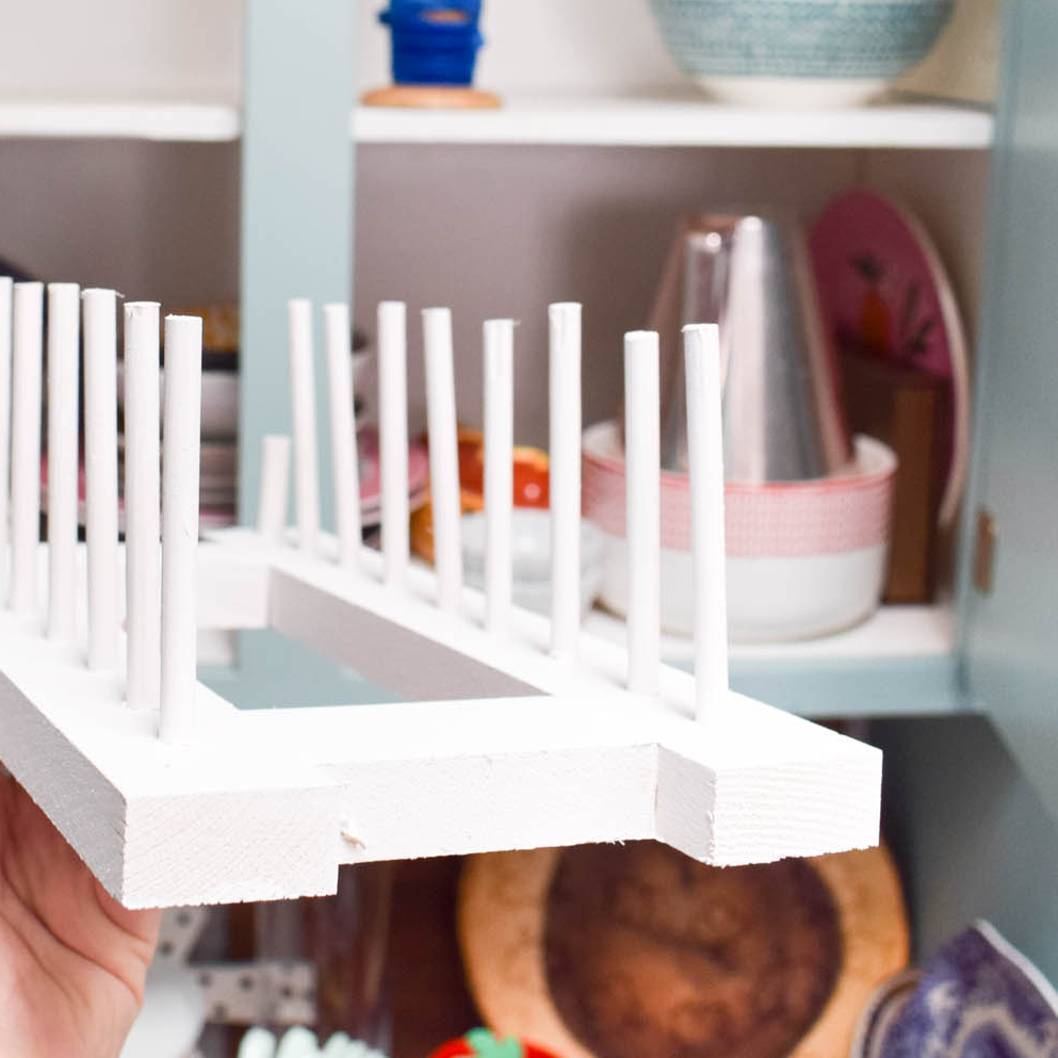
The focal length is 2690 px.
Point (290, 982) vs point (356, 784): how much deeper into the scene is the first? Report lengths in centimeters. Just the number. 64.4
The wooden bowl at (682, 982) vs the wooden dowel peg at (178, 517): how much deeper into the scene is the first? Report lengths in centimeters. Just the number. 57.8
please estimate depth for point (227, 852)
Report lengths in centimeters. Just the number. 70.6
